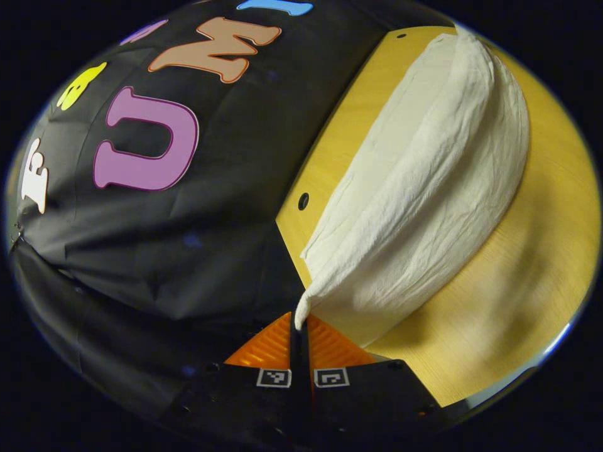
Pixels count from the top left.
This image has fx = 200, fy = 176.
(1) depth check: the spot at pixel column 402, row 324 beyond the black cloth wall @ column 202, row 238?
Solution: no
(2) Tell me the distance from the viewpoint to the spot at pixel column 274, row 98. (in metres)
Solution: 0.450 metres
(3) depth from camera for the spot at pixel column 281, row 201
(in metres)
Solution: 0.644 metres
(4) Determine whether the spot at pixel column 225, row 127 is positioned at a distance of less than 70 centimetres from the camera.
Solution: yes
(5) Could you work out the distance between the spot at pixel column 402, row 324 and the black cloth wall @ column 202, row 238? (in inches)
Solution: 21.8 inches
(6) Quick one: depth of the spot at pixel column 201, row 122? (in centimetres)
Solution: 40.2 centimetres
